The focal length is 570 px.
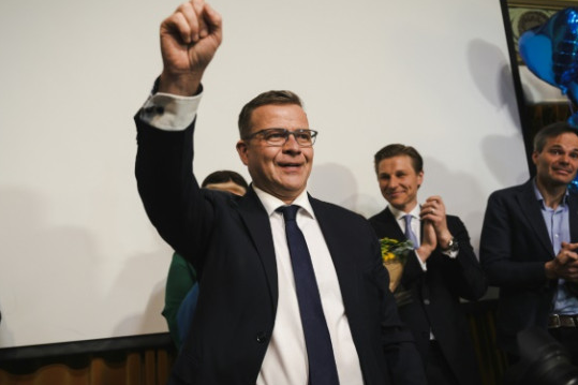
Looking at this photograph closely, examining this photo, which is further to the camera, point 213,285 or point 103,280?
point 103,280

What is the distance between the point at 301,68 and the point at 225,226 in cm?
192

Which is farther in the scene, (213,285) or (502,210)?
(502,210)

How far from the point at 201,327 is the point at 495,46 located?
2.96 meters

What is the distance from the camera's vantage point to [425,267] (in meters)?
2.27

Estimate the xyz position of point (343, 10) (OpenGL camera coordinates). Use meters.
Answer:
(0.32, 1.06, -3.26)

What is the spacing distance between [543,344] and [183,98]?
0.73 meters

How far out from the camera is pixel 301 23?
10.4 feet

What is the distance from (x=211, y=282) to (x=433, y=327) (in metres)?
1.26

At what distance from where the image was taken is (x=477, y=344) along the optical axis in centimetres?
310

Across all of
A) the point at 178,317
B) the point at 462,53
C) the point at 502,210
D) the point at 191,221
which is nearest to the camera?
the point at 191,221

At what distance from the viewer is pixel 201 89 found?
3.65 feet

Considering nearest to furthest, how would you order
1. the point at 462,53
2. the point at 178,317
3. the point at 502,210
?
the point at 178,317
the point at 502,210
the point at 462,53

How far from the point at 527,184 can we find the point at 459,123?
2.66 ft

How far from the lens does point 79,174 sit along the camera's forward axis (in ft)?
8.61

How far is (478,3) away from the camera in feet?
11.7

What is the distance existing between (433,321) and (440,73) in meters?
1.65

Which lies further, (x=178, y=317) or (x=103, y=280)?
(x=103, y=280)

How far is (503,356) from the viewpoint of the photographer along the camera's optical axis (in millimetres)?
3132

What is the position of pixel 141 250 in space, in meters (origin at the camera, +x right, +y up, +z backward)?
(-0.69, -0.27, -2.64)

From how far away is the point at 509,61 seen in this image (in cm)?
352

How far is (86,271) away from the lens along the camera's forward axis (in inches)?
100

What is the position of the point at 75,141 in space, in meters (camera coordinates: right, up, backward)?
(-1.01, 0.24, -2.65)
